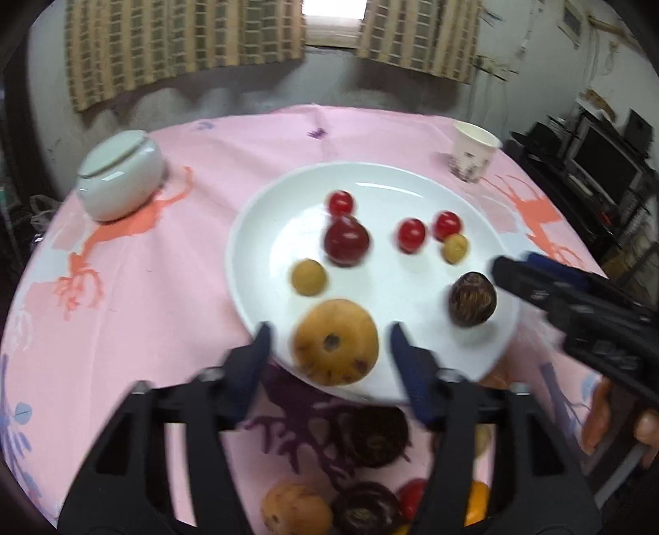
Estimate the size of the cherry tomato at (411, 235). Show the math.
Physical size ≈ 3.2 cm
Edges: (411, 218), (411, 253)
Apparent size = 253 - 218 = 35 px
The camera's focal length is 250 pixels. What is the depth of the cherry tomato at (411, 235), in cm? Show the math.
Distance from the camera = focal length × physical size / apparent size = 250 × 3.2 / 35 = 22.9 cm
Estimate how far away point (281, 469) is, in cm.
11.7
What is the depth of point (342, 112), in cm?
44.8
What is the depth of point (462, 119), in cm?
90.9
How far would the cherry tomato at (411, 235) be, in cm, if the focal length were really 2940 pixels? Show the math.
Distance from the camera = focal length × physical size / apparent size = 2940 × 3.2 / 35 = 268.8 cm
